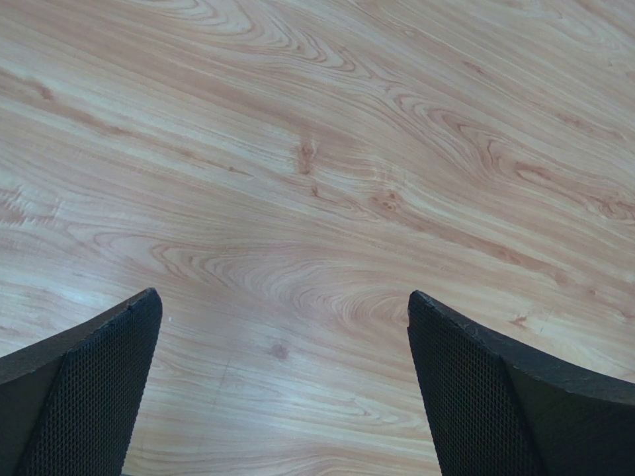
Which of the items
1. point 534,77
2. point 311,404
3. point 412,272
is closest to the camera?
point 311,404

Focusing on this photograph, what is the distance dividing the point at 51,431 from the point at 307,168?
0.32 m

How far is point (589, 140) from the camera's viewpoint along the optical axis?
51.6 cm

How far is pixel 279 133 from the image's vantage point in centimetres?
37.2

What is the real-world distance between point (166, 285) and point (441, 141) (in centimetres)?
29.6

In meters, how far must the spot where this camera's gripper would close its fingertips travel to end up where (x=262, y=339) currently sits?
0.22

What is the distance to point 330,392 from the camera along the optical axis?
1.237ft

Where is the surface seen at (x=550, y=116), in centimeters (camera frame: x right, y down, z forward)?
(25.7, -13.5, 49.5)

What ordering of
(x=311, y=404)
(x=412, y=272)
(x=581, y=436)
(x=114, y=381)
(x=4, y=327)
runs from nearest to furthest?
(x=581, y=436)
(x=114, y=381)
(x=4, y=327)
(x=311, y=404)
(x=412, y=272)

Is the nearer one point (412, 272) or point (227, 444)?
point (227, 444)

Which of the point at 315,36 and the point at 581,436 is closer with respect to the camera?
the point at 581,436

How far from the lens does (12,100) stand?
29.4cm

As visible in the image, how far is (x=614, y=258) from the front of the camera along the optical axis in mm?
521

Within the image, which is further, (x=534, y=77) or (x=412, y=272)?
(x=534, y=77)

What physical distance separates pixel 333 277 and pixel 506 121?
0.26m

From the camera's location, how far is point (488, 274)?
44.9 centimetres

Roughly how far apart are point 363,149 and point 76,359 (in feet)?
1.14

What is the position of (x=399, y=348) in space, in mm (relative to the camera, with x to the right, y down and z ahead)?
(76, 104, 406)

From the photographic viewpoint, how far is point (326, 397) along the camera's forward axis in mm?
375

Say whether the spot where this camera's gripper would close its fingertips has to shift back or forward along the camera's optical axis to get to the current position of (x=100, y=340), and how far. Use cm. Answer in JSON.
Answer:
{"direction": "back", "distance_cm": 5.3}

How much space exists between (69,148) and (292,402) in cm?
27.1

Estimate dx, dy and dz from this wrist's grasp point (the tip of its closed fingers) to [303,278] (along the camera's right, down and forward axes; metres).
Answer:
(0.000, 0.015, 0.225)

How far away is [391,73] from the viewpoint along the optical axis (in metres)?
0.42

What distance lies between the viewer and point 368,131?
40.6 cm

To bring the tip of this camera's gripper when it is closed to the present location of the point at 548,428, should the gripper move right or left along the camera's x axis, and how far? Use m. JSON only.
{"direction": "right", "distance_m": 0.049}

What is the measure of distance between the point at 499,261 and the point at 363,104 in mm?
213

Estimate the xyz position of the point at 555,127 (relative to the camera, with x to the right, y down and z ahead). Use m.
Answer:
(0.264, -0.123, 0.497)
